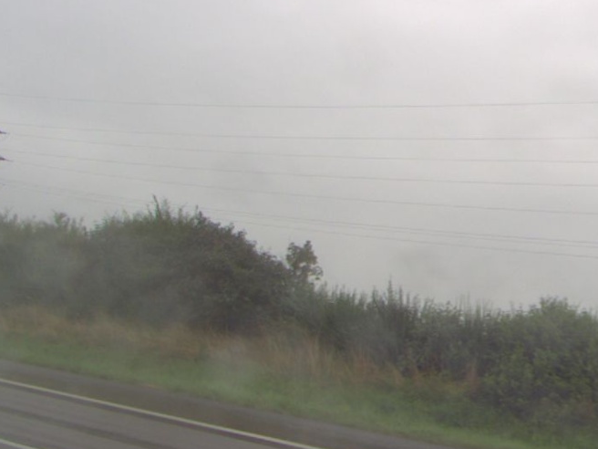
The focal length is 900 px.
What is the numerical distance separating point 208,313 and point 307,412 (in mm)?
9074

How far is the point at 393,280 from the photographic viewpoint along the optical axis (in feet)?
76.5

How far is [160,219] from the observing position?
30.5 meters

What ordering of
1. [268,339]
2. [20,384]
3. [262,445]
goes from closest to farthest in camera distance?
[262,445] < [20,384] < [268,339]

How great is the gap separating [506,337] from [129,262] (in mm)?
14023

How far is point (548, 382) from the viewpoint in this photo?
724 inches

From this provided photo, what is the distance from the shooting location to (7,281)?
3437 cm

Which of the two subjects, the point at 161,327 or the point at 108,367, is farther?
the point at 161,327

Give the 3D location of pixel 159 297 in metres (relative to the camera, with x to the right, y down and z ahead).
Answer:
(-4.04, 2.16, 28.20)

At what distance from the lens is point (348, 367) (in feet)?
72.9

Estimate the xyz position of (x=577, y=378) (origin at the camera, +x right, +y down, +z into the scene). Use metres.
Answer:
(5.73, 3.01, 17.91)

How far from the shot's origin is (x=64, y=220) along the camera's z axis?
35.1 m

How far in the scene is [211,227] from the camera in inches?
1124

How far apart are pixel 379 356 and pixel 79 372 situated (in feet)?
23.0

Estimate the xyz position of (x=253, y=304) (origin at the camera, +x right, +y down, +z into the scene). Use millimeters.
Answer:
(-1176, 2105, 25316)

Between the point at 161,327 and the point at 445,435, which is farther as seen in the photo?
the point at 161,327

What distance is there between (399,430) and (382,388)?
4.15 metres

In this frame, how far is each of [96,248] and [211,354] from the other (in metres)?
9.50

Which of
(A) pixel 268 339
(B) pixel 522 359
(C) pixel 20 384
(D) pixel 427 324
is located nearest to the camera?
(C) pixel 20 384

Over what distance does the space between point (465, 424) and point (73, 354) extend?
42.6 feet

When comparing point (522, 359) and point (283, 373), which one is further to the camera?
point (283, 373)

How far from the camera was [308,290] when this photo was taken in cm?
2537

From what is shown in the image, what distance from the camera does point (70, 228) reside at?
35.1m
